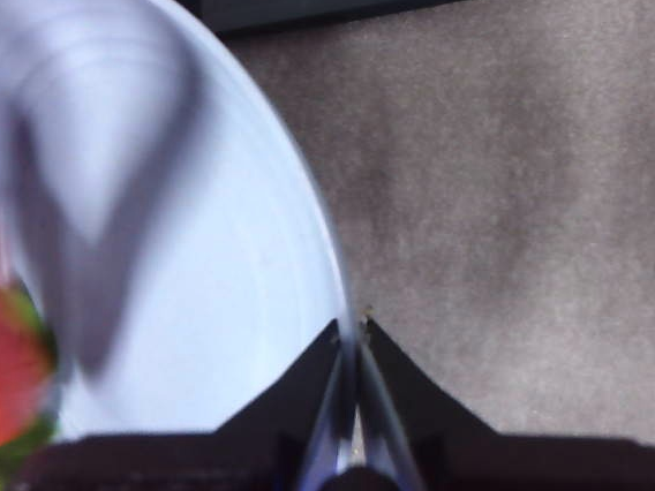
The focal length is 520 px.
Q1. How much farther than the surface at (x=45, y=38) is the surface at (x=61, y=194) from the camera? No need to be exact.
A1. 1 inch

Q2. How much farther than the surface at (x=302, y=452) is the surface at (x=448, y=181) from the camera? No need to be exact.
A2. 6 inches

Q3. Determine the distance from the surface at (x=45, y=38) to the surface at (x=448, y=181). No need to be exact.
A3. 6 inches

